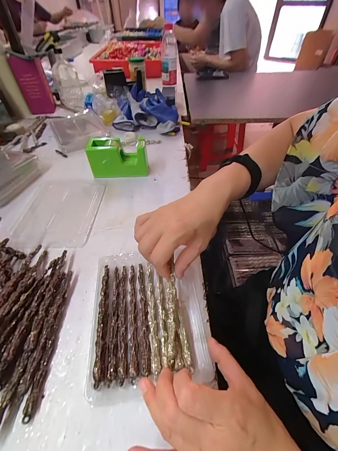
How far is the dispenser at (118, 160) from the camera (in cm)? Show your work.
Edges: (87, 158), (147, 156)
True span ≈ 14.0 cm
Apparent span = sqrt((147 - 87)^2 + (158 - 156)^2) = 60 px
Focal length ≈ 220 px
Distance = focal length * true span / apparent span = 220 * 14.0 / 60 = 51.3 cm
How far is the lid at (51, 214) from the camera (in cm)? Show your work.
Edges: (9, 243), (104, 185)
True span ≈ 22.4 cm
Apparent span = sqrt((104 - 9)^2 + (243 - 185)^2) = 111 px
Distance = focal length * true span / apparent span = 220 * 22.4 / 111 = 44.4 cm
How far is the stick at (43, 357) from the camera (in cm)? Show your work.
Edges: (64, 273), (22, 422)
True span ≈ 20.3 cm
Apparent span = sqrt((64 - 22)^2 + (422 - 273)^2) = 155 px
Distance = focal length * true span / apparent span = 220 * 20.3 / 155 = 28.8 cm
